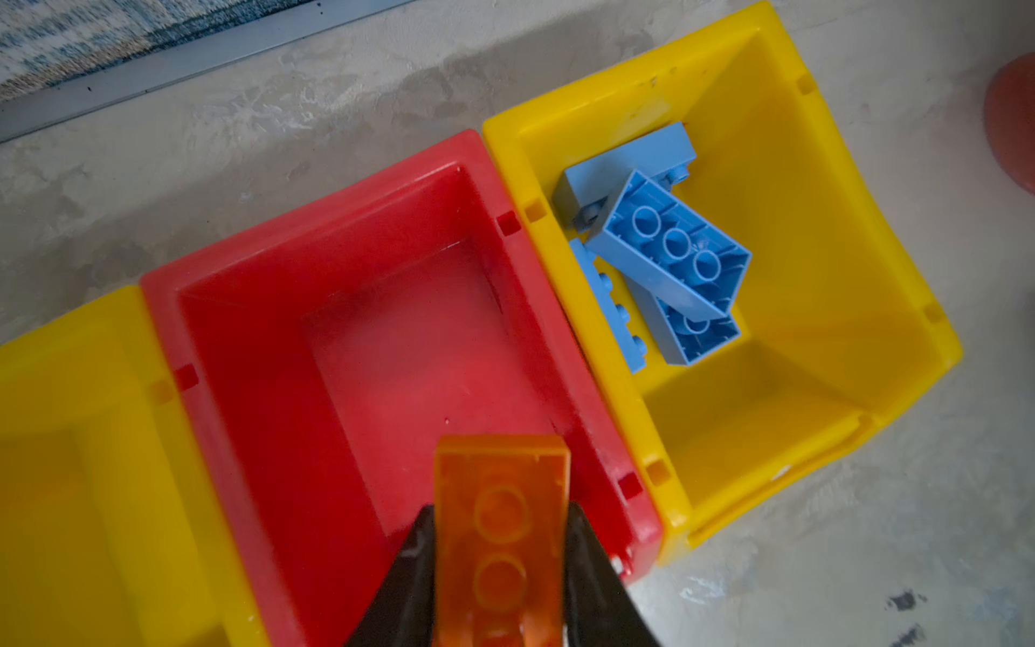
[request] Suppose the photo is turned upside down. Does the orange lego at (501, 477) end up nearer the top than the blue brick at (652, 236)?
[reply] yes
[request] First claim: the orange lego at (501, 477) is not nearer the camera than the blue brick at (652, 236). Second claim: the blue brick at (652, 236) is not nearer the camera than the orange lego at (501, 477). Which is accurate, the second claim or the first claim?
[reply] the second claim
